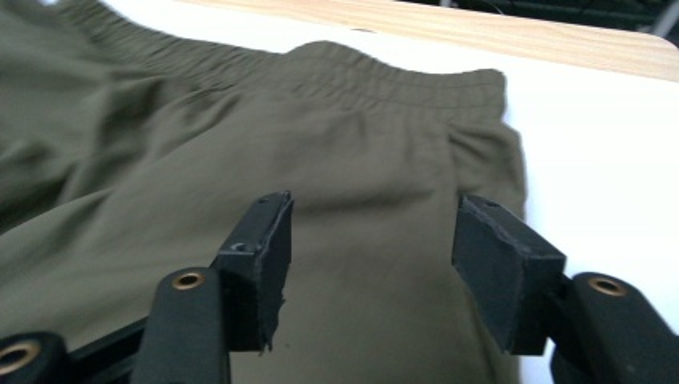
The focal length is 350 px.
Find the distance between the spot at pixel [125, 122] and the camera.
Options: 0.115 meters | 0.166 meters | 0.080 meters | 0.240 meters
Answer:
0.240 meters
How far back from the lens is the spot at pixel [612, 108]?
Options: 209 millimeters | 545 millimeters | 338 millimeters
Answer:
209 millimeters
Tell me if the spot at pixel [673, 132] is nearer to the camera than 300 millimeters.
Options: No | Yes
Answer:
Yes
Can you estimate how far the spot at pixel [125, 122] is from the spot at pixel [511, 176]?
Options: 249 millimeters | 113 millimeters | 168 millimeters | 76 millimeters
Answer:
249 millimeters
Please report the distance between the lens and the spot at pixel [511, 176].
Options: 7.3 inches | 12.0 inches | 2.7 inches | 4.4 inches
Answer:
7.3 inches
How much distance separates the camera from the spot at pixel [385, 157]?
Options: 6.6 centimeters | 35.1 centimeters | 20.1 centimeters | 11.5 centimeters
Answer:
20.1 centimeters
